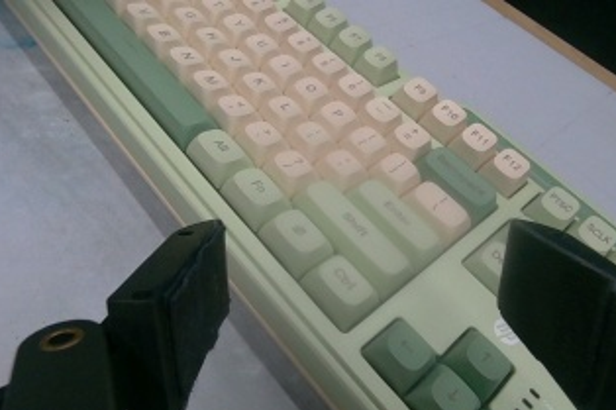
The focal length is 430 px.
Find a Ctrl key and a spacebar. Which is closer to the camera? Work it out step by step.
Ctrl key: pixel (338, 289), depth ≈ 13.9 cm
Spacebar: pixel (183, 116), depth ≈ 16.8 cm
Compare the depths: 13.9 < 16.8
Answer: Ctrl key
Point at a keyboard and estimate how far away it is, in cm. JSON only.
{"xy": [289, 140], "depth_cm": 17.9}
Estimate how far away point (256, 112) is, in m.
0.180
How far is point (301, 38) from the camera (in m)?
0.214
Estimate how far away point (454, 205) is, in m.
0.172
